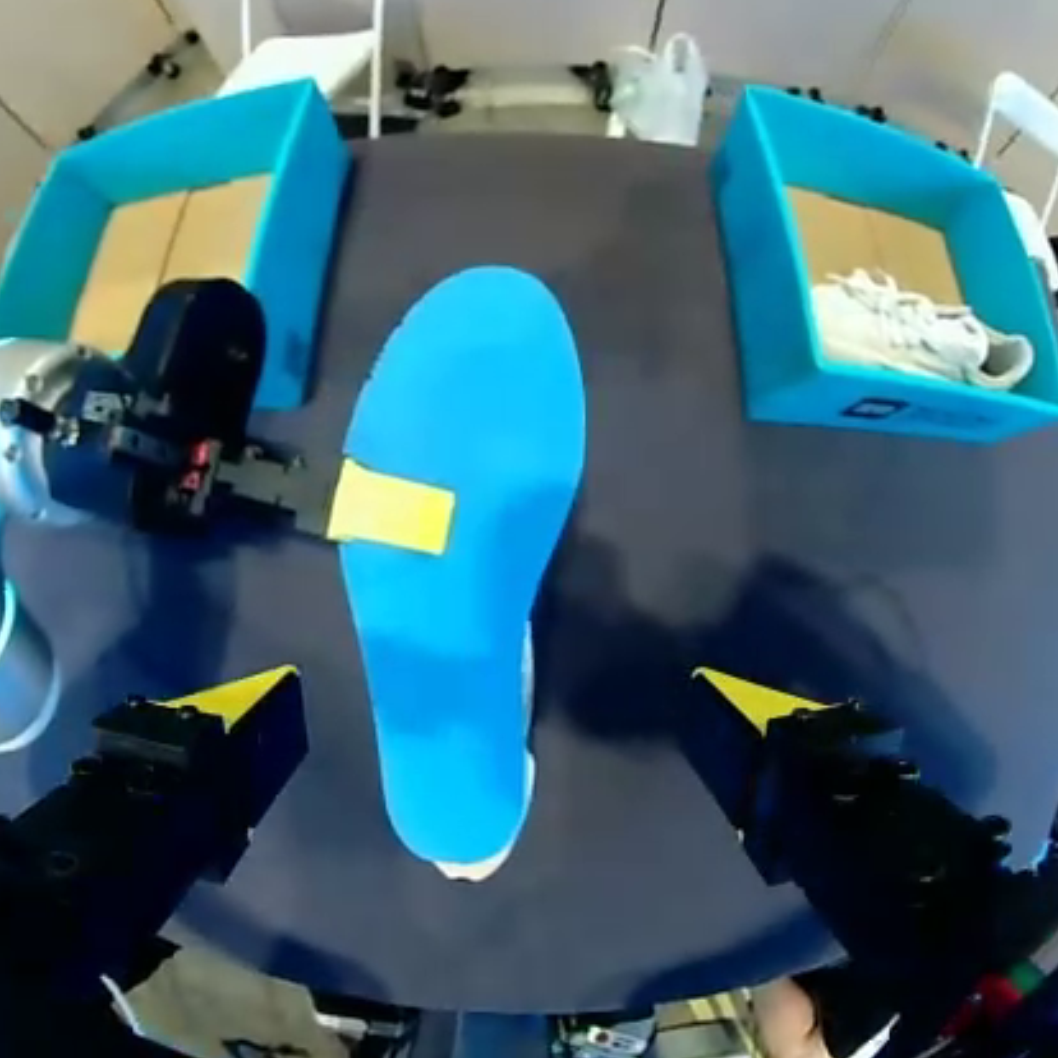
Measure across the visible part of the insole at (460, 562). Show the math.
Physical size ~ 6.9 cm
Edges: (345, 544), (539, 575)
Apparent size = sqrt((539 - 345)**2 + (575 - 544)**2) = 196 px
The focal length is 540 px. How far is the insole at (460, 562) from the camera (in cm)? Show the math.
Depth = focal length * physical size / apparent size = 540 * 6.9 / 196 = 19.0 cm
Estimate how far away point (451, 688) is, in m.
0.186
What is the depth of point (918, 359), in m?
0.371
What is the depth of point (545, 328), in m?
0.207
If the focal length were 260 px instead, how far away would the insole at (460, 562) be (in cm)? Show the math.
Depth = focal length * physical size / apparent size = 260 * 6.9 / 196 = 9.2 cm
